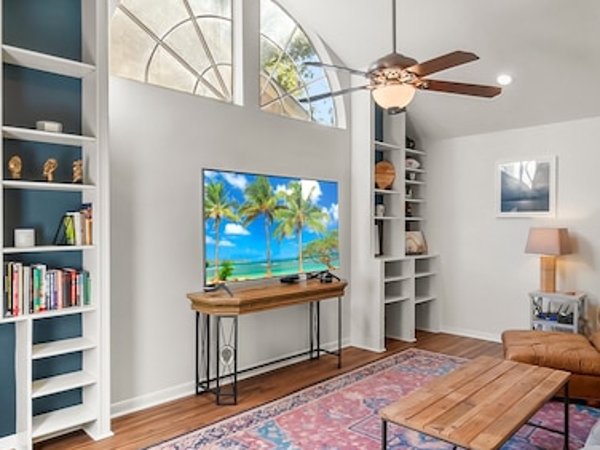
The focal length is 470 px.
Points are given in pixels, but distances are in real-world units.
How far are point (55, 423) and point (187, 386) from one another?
3.11 ft

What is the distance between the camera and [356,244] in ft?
16.2

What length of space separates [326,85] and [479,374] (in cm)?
327

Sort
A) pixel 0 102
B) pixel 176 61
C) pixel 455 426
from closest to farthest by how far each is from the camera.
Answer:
pixel 455 426, pixel 0 102, pixel 176 61

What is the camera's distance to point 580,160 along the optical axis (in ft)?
14.6

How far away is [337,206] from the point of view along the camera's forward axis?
481 cm

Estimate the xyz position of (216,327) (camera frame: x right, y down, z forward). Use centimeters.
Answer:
(-65, 81, 388)

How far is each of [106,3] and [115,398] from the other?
2.57 meters

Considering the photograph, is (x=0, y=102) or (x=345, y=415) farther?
(x=345, y=415)

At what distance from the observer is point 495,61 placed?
4.09m

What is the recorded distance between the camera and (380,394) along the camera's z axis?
140 inches

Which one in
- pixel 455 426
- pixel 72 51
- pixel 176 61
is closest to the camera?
pixel 455 426

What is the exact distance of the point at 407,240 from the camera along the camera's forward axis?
5.36m

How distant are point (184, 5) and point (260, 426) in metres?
3.21

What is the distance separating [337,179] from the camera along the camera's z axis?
4814 mm

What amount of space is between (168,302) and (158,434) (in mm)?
917

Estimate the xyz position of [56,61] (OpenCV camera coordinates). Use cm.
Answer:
(-141, -96, 288)

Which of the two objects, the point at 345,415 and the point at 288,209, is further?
the point at 288,209

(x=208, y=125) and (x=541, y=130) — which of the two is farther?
(x=541, y=130)

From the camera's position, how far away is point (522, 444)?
271 centimetres

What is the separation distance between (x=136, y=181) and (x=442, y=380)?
2.40 m

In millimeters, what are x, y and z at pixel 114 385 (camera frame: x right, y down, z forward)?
(-1248, 1084, 3389)

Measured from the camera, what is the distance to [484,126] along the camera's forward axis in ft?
16.5
